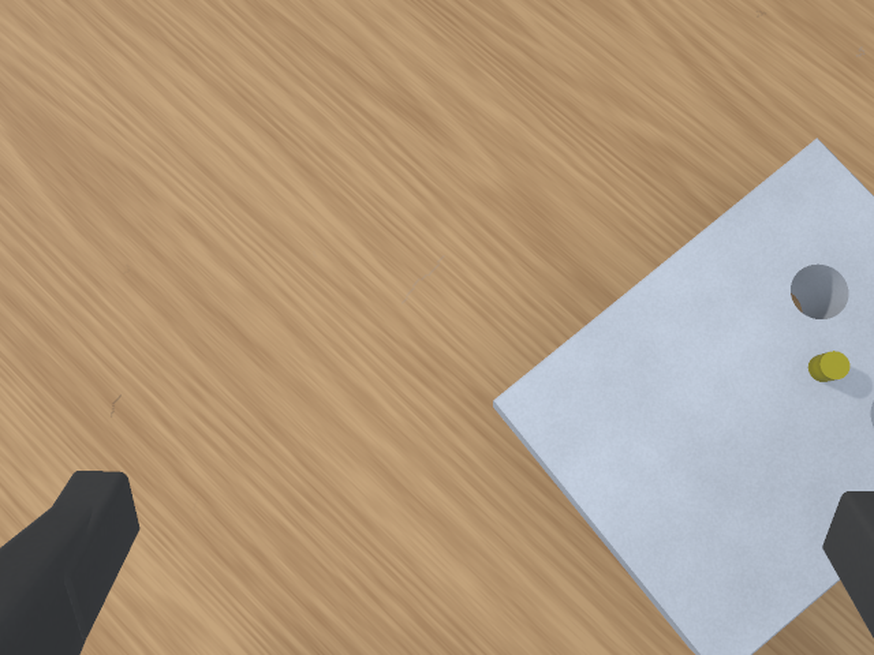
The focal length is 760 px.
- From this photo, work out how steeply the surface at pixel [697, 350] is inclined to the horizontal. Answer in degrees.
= 0
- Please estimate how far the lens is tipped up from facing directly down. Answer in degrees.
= 10
